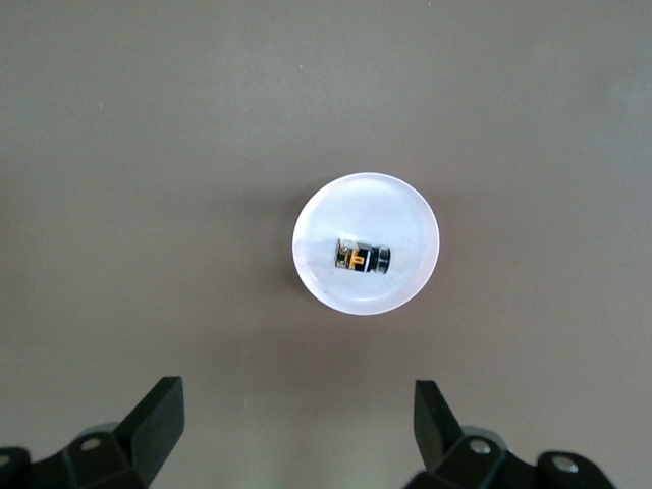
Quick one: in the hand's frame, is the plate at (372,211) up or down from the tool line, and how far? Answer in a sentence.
That's 6.4 cm up, gripper frame.
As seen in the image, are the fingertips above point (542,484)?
Yes.
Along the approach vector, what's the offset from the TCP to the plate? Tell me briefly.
Something like 34.7 cm.
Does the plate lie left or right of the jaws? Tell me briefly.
Right, I think.
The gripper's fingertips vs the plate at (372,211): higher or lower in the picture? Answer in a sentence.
In the picture, the gripper's fingertips appear lower than the plate at (372,211).
